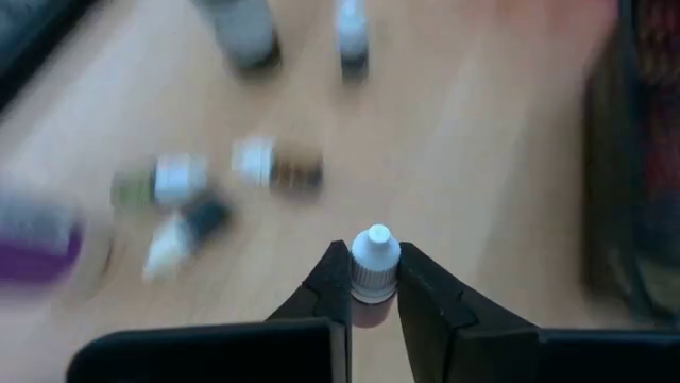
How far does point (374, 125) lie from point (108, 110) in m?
0.17

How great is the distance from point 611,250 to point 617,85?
7.0cm

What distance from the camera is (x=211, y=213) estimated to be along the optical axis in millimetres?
171

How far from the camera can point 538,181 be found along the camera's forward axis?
6.98 inches

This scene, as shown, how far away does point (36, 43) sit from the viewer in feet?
0.73

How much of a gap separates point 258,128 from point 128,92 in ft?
0.31

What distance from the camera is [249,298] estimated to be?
0.17 meters

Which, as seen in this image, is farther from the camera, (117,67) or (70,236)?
(117,67)

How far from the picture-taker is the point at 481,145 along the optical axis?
0.614 feet

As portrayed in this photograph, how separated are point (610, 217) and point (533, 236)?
32mm

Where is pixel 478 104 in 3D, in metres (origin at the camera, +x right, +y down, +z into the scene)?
(0.078, -0.051, 0.196)

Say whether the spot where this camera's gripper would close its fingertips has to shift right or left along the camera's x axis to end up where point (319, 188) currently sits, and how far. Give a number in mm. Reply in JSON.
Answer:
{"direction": "left", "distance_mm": 23}

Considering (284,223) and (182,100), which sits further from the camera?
(182,100)

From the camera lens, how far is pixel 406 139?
19.2 centimetres

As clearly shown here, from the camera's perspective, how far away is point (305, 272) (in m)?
0.17

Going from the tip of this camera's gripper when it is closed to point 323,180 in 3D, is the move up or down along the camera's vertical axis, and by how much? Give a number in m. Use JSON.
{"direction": "up", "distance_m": 0.027}

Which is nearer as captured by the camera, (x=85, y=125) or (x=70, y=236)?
(x=70, y=236)

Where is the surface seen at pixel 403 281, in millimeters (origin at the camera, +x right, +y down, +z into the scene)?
(15, 22, 87)

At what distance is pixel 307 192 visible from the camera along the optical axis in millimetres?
186

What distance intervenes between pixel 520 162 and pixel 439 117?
0.162ft

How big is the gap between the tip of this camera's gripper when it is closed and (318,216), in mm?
75

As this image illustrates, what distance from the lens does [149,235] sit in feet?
0.60

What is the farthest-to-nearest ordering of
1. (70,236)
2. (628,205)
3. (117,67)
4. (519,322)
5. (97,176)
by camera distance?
(117,67) → (97,176) → (70,236) → (628,205) → (519,322)

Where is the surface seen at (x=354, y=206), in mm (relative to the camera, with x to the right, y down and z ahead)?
(6, 6, 181)

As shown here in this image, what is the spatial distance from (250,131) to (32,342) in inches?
6.01

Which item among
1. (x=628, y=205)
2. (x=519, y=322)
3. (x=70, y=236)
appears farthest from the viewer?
(x=70, y=236)

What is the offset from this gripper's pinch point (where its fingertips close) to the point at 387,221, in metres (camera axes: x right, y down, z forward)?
(0.013, -0.005, 0.067)
